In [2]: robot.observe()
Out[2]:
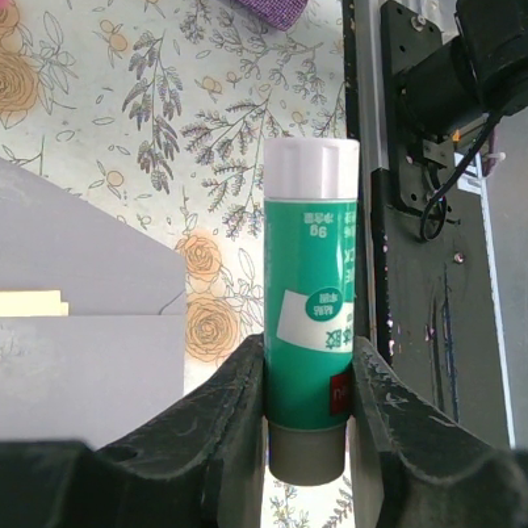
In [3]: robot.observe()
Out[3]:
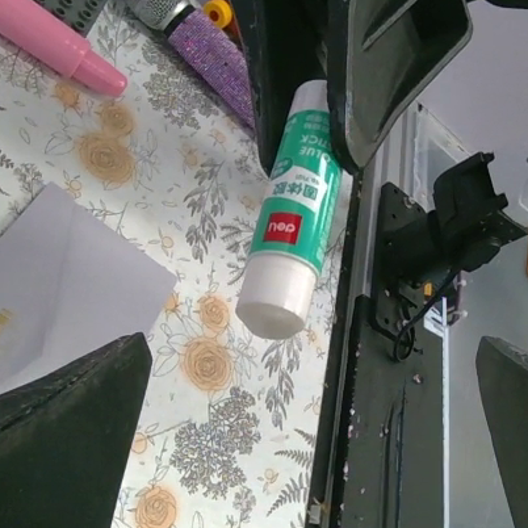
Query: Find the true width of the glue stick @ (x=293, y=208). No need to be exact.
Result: My estimate is 2 cm.
